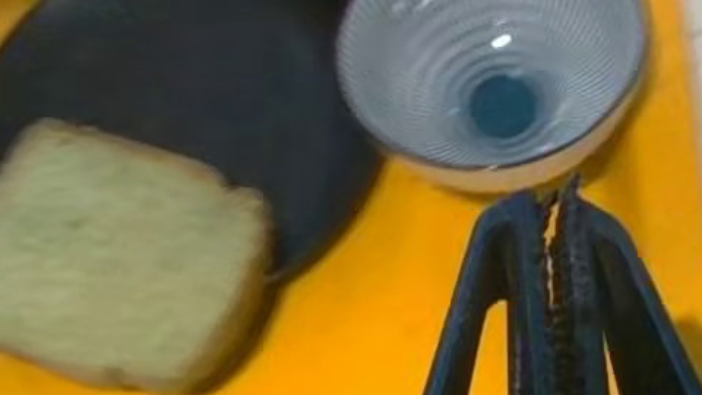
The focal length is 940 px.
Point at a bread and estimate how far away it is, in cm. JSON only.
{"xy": [103, 274], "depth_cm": 36.4}
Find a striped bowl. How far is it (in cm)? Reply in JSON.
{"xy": [492, 29], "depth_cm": 37.0}
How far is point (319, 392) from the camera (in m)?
0.368
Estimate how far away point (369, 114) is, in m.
0.338
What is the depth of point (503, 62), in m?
0.372
